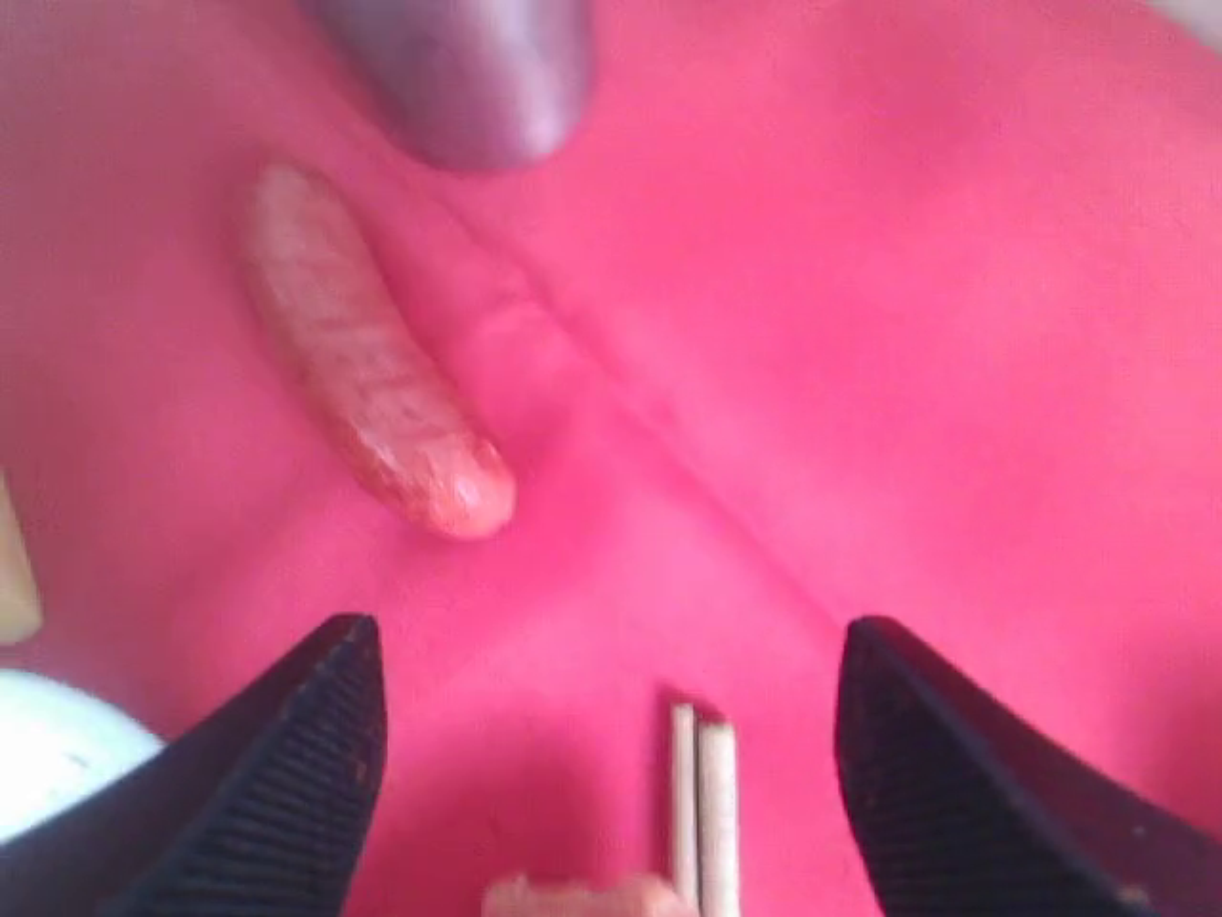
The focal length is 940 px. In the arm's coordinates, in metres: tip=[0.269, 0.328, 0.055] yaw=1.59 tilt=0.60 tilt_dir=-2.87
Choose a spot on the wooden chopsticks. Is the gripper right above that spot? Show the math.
Wooden chopsticks: at (699, 812)
Spot straight below the gripper: (668, 667)
Offset right in the image ≈ 0.006 m
Offset up in the image ≈ -0.026 m
Image right, in the arm's axes = (cos(yaw), sin(yaw)) = (cos(1.59), sin(1.59)) = (-0.019, 1.000)
Image up, in the arm's axes = (-sin(yaw), cos(yaw)) = (-1.000, -0.019)
Move = offset right · image right + offset up · image up = 0.006 · (-0.019, 1.000) + (-0.026) · (-1.000, -0.019) = (0.026, 0.006) m
Target = tip + move = (0.269, 0.328) + (0.026, 0.006) = (0.295, 0.334) m
Distance to move = √(0.026² + 0.006²) = 0.027 m
Lined up (within 0.02 m)? 0.027 ≥ 0.02, so no
